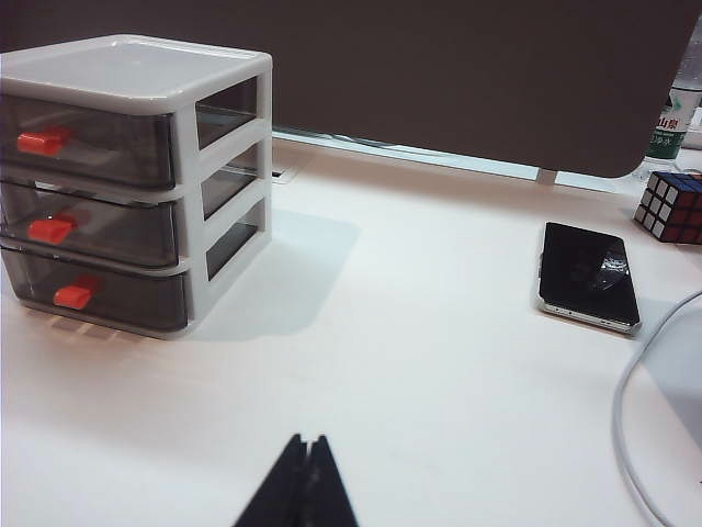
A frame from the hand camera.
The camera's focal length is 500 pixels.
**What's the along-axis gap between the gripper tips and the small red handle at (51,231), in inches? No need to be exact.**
7 in

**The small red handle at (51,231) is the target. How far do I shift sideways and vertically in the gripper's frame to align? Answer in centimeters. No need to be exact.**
left: 17 cm / down: 5 cm

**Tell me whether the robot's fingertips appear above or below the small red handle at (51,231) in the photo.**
below

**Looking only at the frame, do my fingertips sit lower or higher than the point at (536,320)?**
lower

